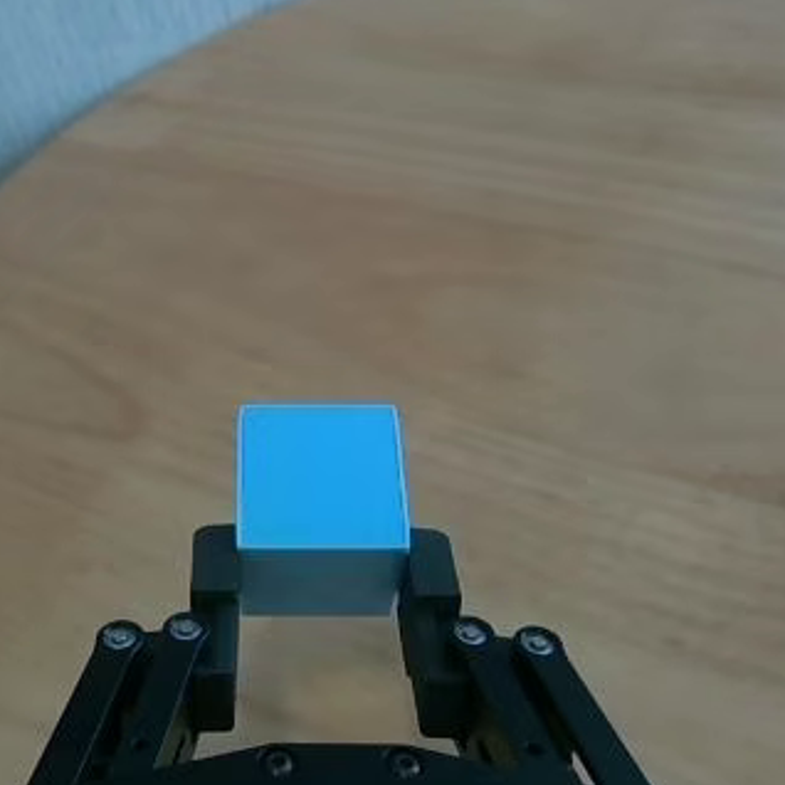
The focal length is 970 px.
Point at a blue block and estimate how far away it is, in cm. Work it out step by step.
Position in the image: (324, 492)
Opposite edges: (323, 406), (323, 613)
Size in the image = 613 − 406 = 207 px
True size ≈ 3.8 cm
Depth = focal length × true size / size in the image = 970 × 3.8 / 207 = 17.8 cm
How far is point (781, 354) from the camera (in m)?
0.257
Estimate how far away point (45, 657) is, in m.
0.233
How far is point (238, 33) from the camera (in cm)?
40.9
